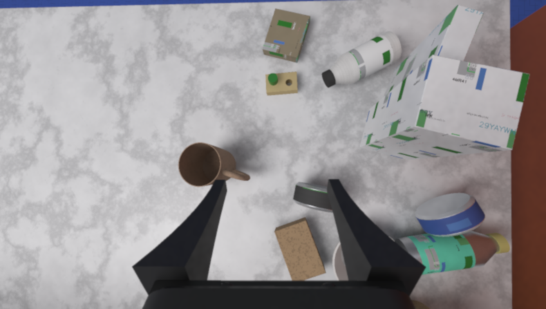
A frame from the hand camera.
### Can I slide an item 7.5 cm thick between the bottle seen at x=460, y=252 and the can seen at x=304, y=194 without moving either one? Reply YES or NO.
YES

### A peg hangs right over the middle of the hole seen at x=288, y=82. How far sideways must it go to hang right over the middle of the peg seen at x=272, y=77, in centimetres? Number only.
3.0

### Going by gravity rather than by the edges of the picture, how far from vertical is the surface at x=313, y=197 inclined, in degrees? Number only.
73

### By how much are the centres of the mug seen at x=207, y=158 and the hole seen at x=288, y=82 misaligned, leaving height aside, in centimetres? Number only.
21.3

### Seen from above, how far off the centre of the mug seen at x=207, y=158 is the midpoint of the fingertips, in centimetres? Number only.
14.5

